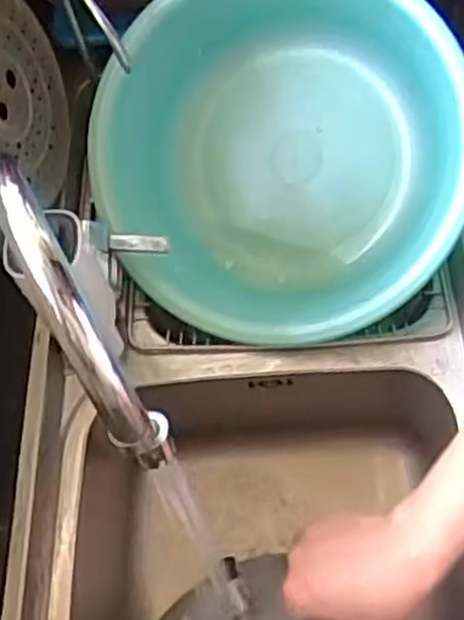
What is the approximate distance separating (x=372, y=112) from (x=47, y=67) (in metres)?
0.350

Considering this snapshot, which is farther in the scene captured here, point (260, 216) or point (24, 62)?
point (260, 216)

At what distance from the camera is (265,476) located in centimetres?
85.9

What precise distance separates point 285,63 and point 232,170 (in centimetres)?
13.2

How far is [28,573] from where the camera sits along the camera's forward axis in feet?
2.178

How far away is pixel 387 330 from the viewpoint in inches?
28.88

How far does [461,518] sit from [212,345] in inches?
12.55

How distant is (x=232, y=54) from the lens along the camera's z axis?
77.8cm

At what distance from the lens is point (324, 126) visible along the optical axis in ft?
2.679

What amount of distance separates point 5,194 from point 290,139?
47.5 cm

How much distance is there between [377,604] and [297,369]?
0.258 metres

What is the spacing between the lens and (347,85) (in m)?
0.791

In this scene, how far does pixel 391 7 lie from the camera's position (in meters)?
0.690

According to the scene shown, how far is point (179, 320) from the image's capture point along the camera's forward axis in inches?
29.40

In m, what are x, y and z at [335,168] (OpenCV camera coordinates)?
(0.116, -0.159, 0.826)

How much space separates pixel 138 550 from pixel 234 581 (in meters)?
0.617

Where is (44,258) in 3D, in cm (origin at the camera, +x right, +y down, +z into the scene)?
(-9.9, -2.8, 40.2)

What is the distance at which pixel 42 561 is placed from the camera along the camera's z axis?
672 mm

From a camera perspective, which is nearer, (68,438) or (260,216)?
(68,438)

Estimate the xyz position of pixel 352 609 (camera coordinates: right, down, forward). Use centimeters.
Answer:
(8.0, 19.2, 51.7)

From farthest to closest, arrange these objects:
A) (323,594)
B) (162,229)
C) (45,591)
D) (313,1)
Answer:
1. (162,229)
2. (313,1)
3. (45,591)
4. (323,594)

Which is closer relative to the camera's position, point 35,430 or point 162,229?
point 35,430

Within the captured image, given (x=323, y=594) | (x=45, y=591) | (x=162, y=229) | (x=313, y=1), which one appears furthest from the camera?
(x=162, y=229)
